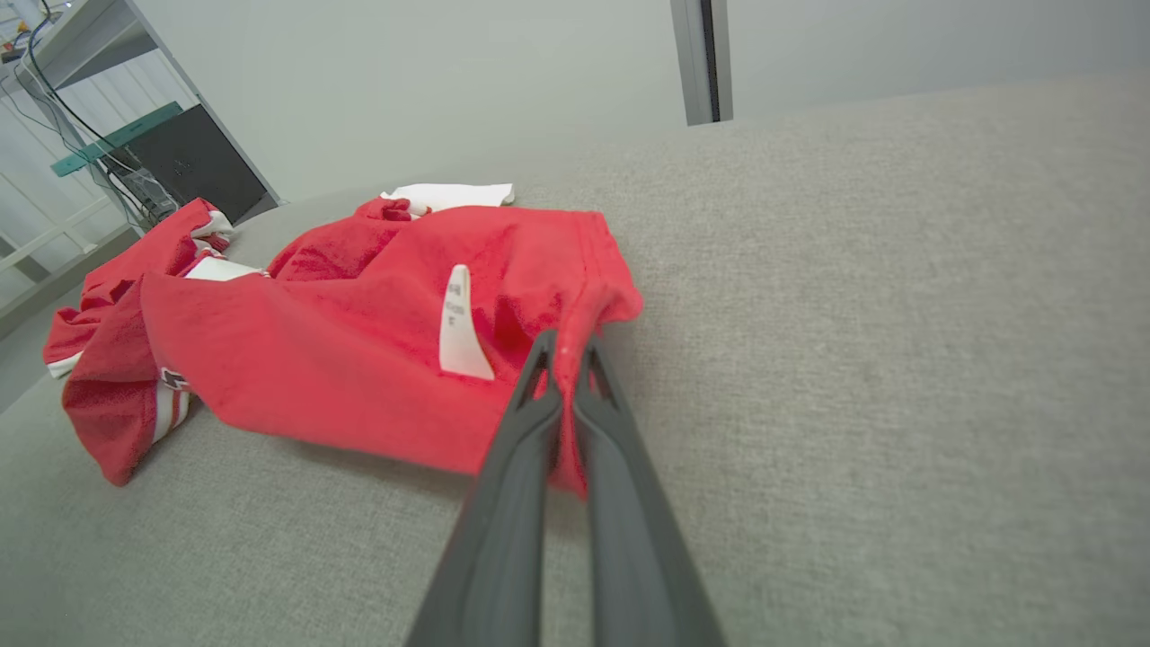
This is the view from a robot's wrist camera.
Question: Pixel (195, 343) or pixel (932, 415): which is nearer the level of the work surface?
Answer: Pixel (932, 415).

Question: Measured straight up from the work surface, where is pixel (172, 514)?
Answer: 0 cm.

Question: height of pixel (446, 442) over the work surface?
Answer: 3 cm.

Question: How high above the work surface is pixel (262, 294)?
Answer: 6 cm.

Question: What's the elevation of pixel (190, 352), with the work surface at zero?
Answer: 5 cm.

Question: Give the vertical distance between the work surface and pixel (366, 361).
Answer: 4 cm.

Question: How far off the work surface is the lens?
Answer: 14 cm.

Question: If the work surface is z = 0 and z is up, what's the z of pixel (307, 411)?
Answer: 3 cm.

